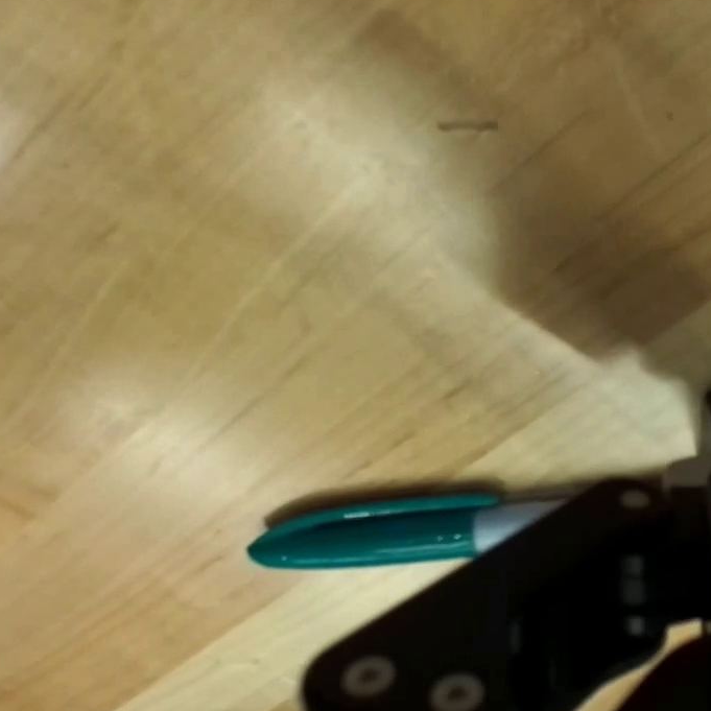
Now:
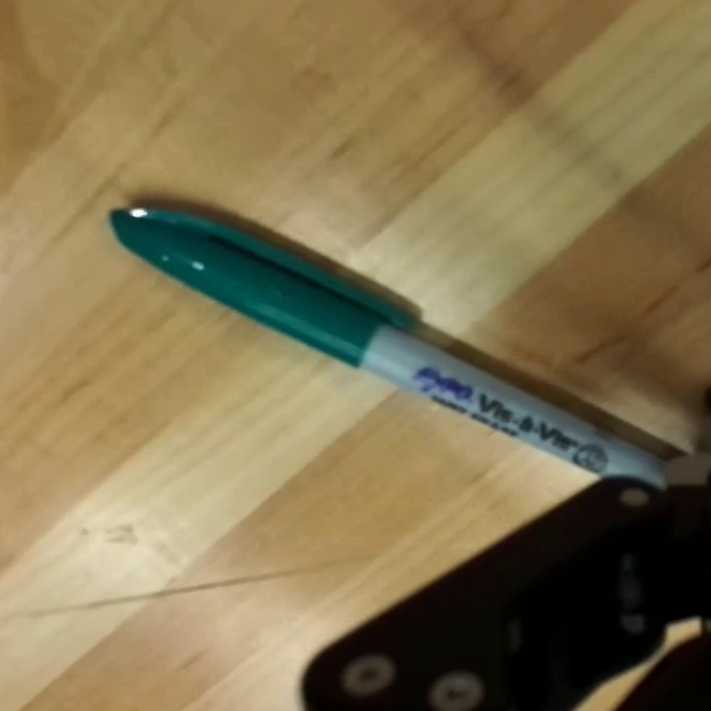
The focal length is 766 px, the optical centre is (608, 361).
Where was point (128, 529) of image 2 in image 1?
[255, 662]
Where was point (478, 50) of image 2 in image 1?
[584, 319]
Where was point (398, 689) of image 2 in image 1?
on the gripper
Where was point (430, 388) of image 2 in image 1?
hidden
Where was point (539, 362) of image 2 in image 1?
hidden
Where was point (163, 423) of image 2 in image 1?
[288, 587]
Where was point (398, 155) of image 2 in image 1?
[506, 396]
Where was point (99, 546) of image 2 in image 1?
[230, 672]
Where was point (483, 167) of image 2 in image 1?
[582, 407]
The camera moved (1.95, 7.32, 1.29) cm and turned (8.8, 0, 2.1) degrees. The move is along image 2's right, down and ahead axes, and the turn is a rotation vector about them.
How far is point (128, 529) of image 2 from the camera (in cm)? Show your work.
Match in image 1: (255, 662)
Lens distortion: small
Without the rotation = (255, 662) rotated by (-8.8, 0, -2.1) degrees = (242, 822)
Parallax in y = 822 - 529 = 293 px
Pixels from centre = 822 - 361 = 461 px
Depth = (focal length * move down - pixels from centre * move ahead) / parallax = (766 * 7.32 - 461 * 1.29) / 293 = (5607.12 - 594.69) / 293 = 5012.43 / 293 = 17.1 cm
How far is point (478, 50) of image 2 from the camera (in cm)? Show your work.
Match in image 1: (584, 319)
Lens distortion: small
Without the rotation = (584, 319) rotated by (-8.8, 0, -2.1) degrees = (585, 438)
Parallax in y = 438 - 50 = 388 px
Pixels from centre = 438 - 361 = 77 px
Depth = (focal length * move down - pixels from centre * move ahead) / parallax = (766 * 7.32 - 77 * 1.29) / 388 = (5607.12 - 99.33) / 388 = 5507.79 / 388 = 14.2 cm
